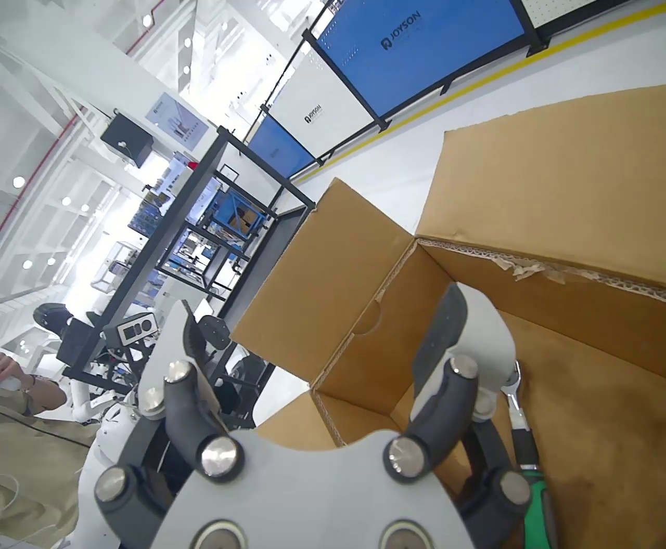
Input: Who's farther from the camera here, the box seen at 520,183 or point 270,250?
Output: point 270,250
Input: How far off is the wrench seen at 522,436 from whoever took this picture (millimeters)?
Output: 250 mm
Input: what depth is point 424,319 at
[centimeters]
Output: 35 cm
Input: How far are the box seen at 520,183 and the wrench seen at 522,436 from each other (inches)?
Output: 10 in
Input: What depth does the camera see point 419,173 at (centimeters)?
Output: 175 cm
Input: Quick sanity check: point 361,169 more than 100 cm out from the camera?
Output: yes
